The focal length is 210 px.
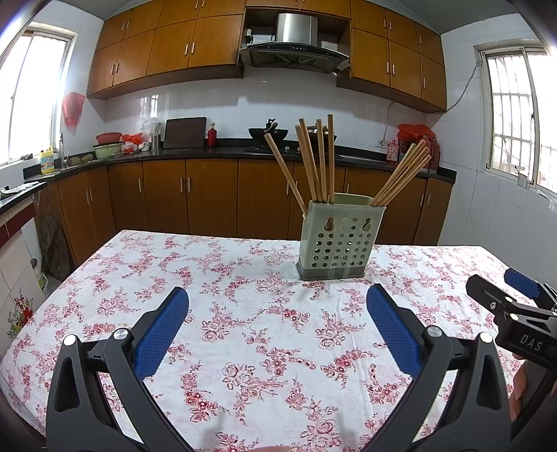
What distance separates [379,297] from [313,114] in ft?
6.685

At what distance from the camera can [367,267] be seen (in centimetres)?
41.6

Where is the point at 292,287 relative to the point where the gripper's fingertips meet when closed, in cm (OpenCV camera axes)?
(2.4, 6.8, 21.9)

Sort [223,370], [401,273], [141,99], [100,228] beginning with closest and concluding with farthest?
1. [223,370]
2. [401,273]
3. [100,228]
4. [141,99]

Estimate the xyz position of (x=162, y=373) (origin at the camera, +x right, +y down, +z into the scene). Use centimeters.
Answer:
(-12.7, 16.2, 17.0)

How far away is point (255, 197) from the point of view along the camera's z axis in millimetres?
1499

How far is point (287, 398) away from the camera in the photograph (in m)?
0.166

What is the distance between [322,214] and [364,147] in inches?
77.12

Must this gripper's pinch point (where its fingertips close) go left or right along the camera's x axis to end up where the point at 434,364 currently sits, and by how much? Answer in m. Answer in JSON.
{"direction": "right", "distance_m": 0.052}

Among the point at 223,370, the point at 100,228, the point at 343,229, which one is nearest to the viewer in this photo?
the point at 223,370

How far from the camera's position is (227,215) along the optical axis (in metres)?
1.537

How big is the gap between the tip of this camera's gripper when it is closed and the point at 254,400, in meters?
0.145

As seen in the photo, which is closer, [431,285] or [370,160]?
[431,285]

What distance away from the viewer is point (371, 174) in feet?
4.832

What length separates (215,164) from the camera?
4.574ft

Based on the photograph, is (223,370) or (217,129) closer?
(223,370)

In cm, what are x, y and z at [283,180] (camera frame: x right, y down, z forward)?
(4.2, -31.8, 146.5)

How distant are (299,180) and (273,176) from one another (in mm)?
186

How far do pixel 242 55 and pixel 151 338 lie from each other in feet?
6.272

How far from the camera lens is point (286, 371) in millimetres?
200

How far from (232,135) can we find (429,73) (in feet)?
6.857

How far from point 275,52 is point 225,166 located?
39.14 inches

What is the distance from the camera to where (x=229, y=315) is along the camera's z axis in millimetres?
276

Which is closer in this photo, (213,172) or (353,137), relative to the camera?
(213,172)

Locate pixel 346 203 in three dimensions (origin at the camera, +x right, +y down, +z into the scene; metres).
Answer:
(0.124, -0.042, 0.377)

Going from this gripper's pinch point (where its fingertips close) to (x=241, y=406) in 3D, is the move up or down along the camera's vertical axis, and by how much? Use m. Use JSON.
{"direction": "down", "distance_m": 0.142}

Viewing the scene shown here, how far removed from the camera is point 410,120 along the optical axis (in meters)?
1.815
